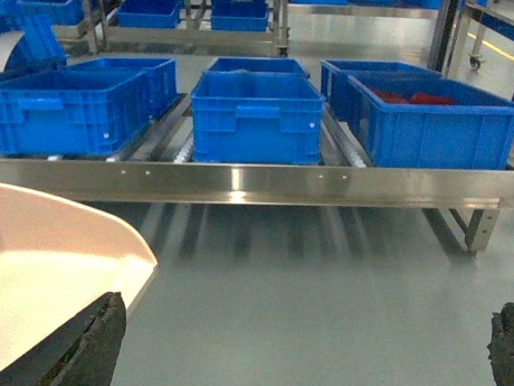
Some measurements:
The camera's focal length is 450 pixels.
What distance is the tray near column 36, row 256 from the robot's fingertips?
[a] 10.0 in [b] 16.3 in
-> a
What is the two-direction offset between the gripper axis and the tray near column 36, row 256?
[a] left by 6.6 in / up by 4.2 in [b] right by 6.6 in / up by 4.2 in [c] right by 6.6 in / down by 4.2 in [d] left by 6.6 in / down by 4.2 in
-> d
